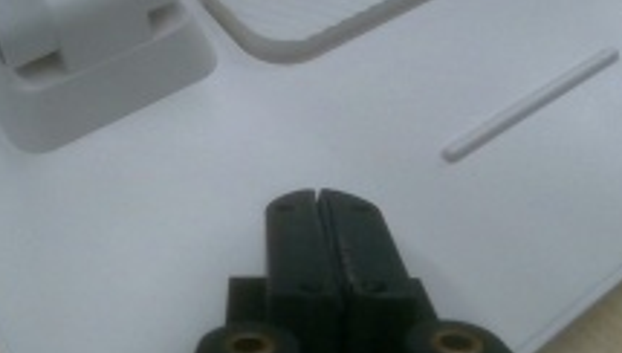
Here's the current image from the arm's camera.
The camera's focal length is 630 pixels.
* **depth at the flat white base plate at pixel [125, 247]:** 0.11 meters
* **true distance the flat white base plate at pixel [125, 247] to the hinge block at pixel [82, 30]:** 0.04 meters
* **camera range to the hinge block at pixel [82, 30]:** 0.11 meters
